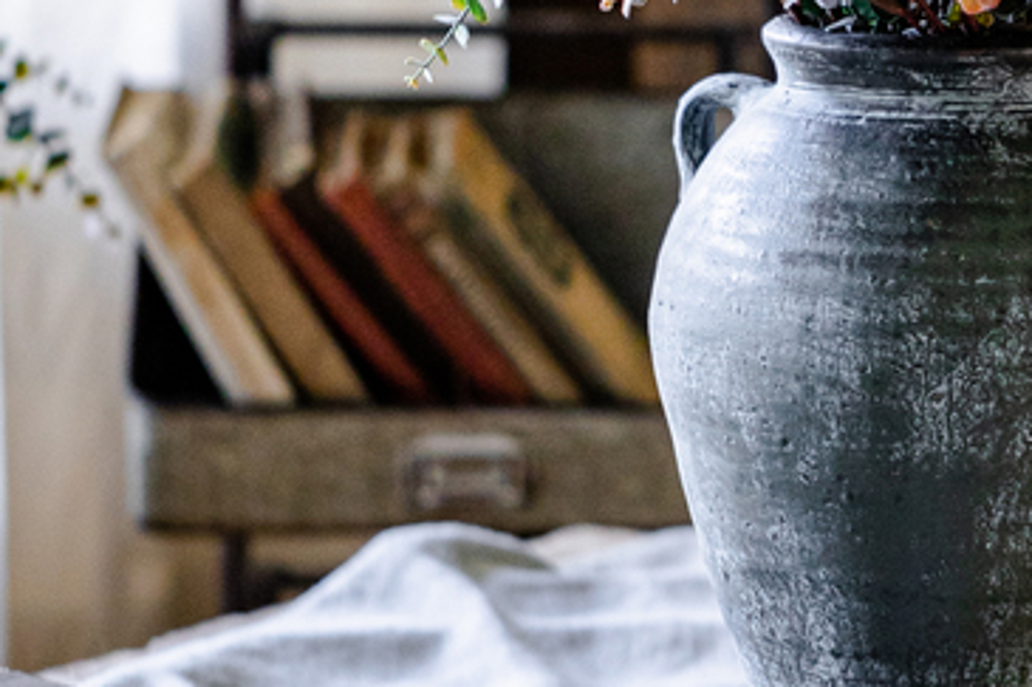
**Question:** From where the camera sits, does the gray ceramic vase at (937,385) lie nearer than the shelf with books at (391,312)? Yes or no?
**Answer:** Yes

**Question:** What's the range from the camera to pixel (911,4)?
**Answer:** 1.58 m

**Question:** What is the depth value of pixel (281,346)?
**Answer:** 2.35 m

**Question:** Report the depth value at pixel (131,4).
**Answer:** 2.72 m

